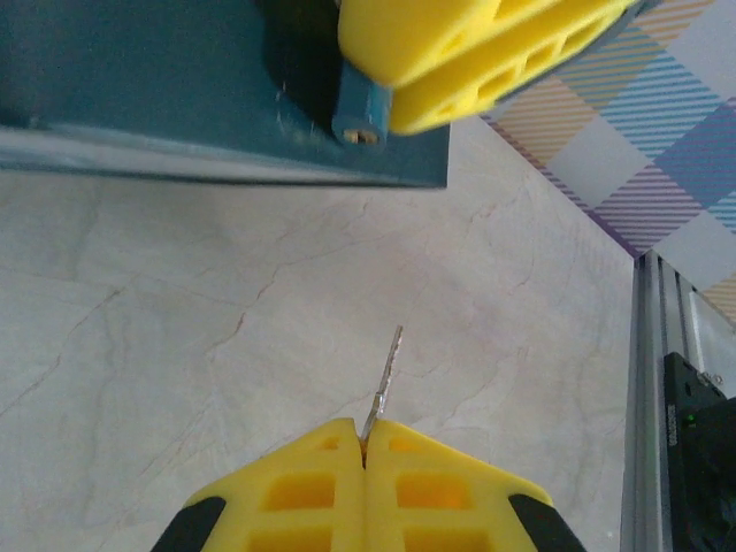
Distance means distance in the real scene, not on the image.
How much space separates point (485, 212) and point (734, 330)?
15.97 inches

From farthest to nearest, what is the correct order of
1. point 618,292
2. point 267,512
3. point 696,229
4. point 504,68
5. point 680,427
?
point 696,229 > point 618,292 > point 680,427 > point 504,68 > point 267,512

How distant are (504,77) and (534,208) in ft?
1.327

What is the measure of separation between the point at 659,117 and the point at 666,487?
1.374 ft

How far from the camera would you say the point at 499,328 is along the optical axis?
31.5cm

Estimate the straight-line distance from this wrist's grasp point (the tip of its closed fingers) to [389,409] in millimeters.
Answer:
138

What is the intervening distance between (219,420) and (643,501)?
27.4 cm

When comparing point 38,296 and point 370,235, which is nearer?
point 38,296

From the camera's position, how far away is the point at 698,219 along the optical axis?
0.551 meters

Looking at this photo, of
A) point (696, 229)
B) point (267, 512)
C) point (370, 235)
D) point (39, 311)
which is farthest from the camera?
point (696, 229)

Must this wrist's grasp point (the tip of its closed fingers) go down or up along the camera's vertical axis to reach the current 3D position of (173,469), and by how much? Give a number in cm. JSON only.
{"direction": "down", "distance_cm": 3.5}

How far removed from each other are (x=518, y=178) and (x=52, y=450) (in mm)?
472

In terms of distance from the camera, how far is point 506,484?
0.066m

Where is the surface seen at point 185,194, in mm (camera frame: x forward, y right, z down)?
(241, -94, -44)

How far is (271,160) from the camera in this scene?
0.084 m

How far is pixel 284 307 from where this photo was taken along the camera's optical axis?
9.10 inches

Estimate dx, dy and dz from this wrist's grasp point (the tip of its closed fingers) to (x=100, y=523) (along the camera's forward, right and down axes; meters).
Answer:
(0.051, -0.085, 0.044)

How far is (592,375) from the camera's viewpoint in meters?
0.341

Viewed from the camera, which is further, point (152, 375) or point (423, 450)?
point (152, 375)

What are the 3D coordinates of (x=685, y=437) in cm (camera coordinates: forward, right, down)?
(33.7, 24.5, 12.1)

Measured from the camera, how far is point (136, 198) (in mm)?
224

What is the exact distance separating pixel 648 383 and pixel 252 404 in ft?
1.140

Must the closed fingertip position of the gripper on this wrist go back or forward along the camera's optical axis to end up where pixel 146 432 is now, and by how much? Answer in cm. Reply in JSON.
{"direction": "forward", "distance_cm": 7.3}

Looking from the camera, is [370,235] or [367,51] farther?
[370,235]

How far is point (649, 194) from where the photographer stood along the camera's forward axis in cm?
56.3

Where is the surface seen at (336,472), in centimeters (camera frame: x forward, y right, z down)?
(7.1, -0.4, 3.1)

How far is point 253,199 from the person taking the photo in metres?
0.266
